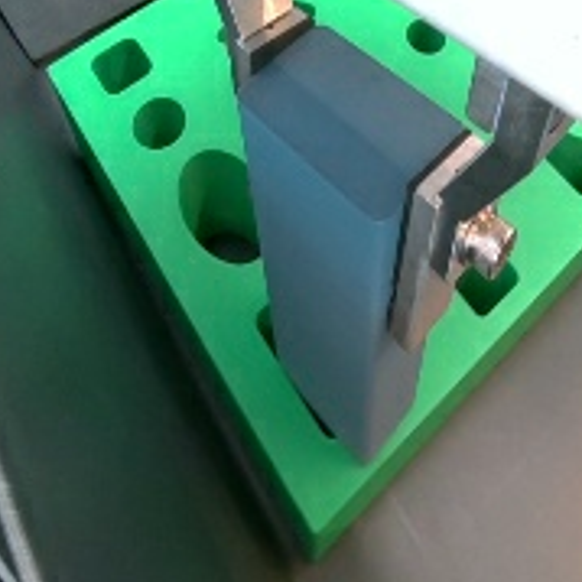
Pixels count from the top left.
Tell me: the point at (512, 105) or the point at (112, 79), which is nearer the camera?
A. the point at (112, 79) B. the point at (512, 105)
B. the point at (512, 105)
Answer this for the image: the point at (235, 372) closer to the camera than the point at (108, 414)?
A. Yes B. No
B. No
Which is at less depth: the point at (352, 284) or the point at (258, 401)?
A. the point at (352, 284) B. the point at (258, 401)
A. the point at (352, 284)
How far is the point at (573, 89) from where the picture was taken?
A. 0.031 m B. 0.068 m
B. 0.068 m
